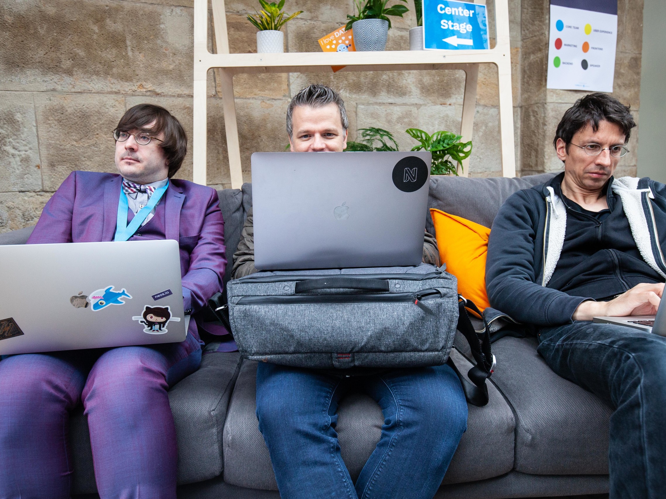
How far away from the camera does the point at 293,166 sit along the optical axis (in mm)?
893

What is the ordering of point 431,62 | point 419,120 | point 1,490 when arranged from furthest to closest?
point 419,120, point 431,62, point 1,490

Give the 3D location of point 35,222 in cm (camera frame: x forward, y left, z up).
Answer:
(209, 136, 12)

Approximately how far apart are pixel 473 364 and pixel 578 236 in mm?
493

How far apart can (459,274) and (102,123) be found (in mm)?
1751

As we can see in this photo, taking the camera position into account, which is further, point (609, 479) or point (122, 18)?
point (122, 18)

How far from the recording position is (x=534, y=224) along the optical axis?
53.7 inches

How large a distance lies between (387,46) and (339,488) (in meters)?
2.31

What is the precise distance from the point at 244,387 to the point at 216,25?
150 centimetres

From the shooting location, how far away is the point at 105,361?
3.12 ft

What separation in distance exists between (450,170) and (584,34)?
1.35 metres

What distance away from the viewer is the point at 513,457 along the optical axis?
1009 millimetres

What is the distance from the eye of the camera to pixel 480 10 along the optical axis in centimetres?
195

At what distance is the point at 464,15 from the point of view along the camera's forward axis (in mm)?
1919

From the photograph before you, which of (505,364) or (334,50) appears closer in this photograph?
(505,364)

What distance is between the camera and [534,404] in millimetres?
1009

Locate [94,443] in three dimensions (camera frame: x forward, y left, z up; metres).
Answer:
(0.88, 0.46, -0.37)

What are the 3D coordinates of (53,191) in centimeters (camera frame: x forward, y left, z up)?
(211, 128, 27)

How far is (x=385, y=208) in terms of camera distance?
3.04ft

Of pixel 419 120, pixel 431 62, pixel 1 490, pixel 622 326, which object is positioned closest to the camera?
pixel 1 490

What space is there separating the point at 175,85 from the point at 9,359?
1.65 metres

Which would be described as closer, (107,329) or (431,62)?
(107,329)

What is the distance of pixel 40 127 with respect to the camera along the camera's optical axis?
2.05 m
